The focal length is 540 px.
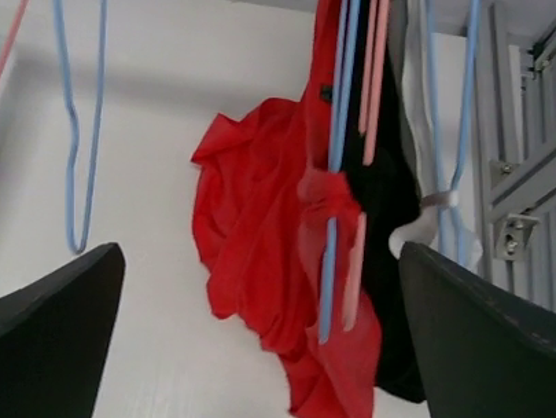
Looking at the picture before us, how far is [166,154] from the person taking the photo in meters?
0.650

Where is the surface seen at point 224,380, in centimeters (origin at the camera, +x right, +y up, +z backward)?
(-5.6, -17.8, -56.4)

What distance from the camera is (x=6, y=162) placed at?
2.074ft

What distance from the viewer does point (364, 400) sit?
1.566 feet

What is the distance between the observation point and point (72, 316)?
11.1 centimetres

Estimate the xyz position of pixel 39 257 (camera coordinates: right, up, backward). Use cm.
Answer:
(-26.9, -5.5, -59.5)

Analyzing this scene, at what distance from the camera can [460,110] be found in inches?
26.24

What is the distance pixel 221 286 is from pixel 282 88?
27.6 centimetres

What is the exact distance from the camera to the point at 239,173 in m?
0.612

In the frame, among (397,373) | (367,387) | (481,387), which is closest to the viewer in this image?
(481,387)

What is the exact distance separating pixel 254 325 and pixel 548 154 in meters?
0.328

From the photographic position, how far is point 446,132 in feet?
2.253

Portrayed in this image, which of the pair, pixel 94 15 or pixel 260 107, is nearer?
pixel 260 107

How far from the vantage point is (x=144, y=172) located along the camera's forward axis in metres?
0.640

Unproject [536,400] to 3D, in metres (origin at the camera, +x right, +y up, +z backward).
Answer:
(0.037, -0.027, -0.078)

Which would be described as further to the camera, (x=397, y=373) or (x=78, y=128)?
(x=78, y=128)

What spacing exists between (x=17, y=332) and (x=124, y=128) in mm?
603

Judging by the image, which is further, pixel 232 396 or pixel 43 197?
pixel 43 197

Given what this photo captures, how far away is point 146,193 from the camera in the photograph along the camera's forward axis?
2.071 feet

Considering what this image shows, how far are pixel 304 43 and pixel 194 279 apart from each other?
1.160 feet

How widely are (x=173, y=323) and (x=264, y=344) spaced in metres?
0.103

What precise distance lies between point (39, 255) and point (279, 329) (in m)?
0.283

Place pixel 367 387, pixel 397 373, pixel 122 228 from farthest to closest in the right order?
1. pixel 122 228
2. pixel 397 373
3. pixel 367 387
